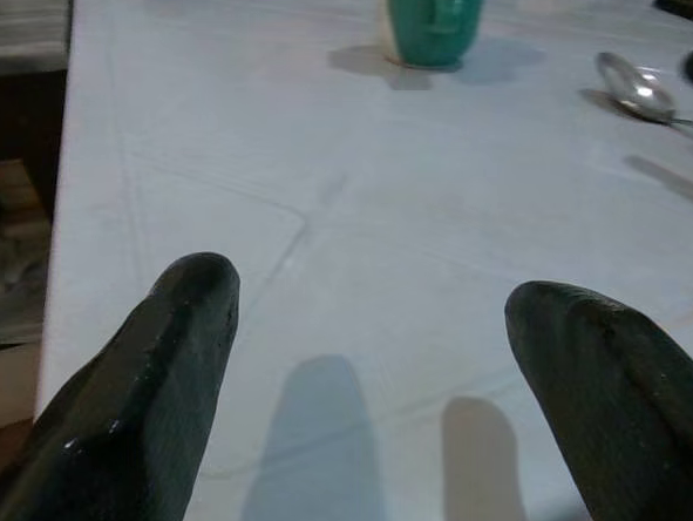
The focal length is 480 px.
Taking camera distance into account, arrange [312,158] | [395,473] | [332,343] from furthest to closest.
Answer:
[312,158], [332,343], [395,473]

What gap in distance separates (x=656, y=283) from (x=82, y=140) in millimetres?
276

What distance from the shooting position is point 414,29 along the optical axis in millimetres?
320

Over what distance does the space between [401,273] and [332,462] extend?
3.02 inches

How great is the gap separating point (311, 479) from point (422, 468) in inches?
1.08

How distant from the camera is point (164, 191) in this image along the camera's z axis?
0.213 metres

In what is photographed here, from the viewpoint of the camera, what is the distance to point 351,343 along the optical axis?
0.148 m

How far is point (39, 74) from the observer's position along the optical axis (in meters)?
0.357

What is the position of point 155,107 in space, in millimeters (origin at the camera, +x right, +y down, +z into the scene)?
(-116, -93, 288)

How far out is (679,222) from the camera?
0.211 m

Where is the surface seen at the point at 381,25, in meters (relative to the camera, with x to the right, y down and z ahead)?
(0.025, -0.171, 0.345)

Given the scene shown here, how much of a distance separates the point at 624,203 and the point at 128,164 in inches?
9.32

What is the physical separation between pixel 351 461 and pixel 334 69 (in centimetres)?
29.9

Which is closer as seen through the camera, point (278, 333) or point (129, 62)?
point (278, 333)

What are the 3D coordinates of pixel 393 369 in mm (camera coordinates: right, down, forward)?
(14, 32, 141)

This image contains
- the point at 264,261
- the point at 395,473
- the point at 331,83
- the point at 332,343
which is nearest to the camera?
the point at 395,473

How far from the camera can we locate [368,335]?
151mm

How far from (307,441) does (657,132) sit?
0.284 metres

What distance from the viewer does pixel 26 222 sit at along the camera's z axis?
94.8cm

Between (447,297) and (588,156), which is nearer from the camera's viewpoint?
(447,297)

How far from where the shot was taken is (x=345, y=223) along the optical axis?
0.649 feet

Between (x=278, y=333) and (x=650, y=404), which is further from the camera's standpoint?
(x=278, y=333)

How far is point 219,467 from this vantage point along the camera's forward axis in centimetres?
11.5
